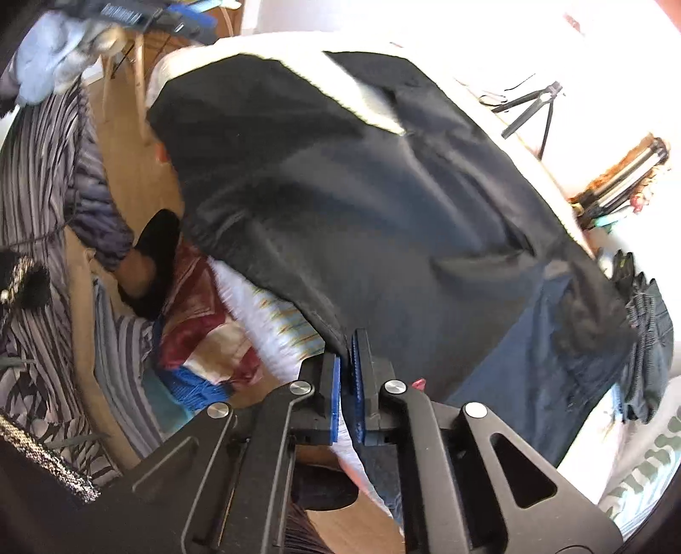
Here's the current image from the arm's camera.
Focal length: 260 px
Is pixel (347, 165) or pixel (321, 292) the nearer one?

That's pixel (321, 292).

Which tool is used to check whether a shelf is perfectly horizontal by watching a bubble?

A spirit level

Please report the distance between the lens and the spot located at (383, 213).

About 183 mm.

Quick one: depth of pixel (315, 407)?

About 75 mm from the camera.

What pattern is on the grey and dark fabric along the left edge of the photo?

Stripes

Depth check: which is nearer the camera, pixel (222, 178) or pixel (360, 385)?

Pixel (360, 385) sits closer.

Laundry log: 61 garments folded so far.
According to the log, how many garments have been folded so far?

61 garments

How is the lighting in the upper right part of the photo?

It is very bright, with the white areas looking washed out.

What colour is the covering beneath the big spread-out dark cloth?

White or cream

